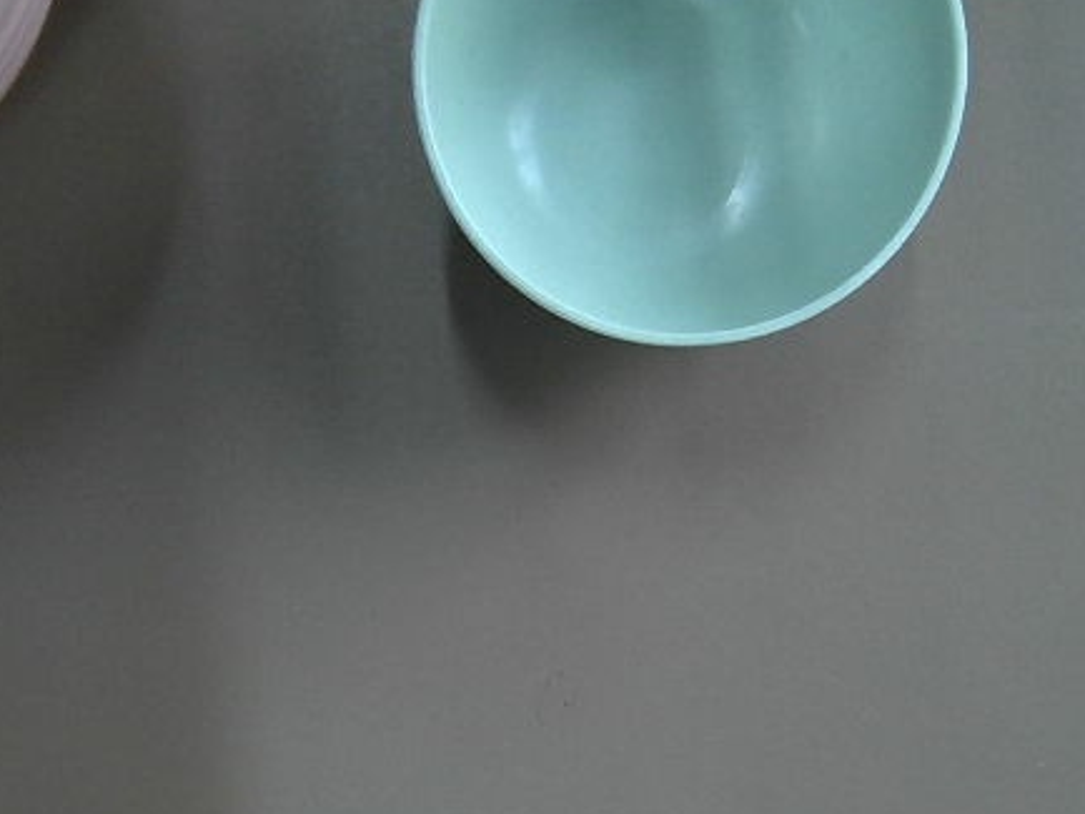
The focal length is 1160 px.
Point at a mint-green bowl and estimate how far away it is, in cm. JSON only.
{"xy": [682, 161], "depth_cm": 33.6}
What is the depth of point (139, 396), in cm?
34.2
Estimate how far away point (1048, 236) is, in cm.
34.4
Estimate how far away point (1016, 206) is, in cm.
34.3
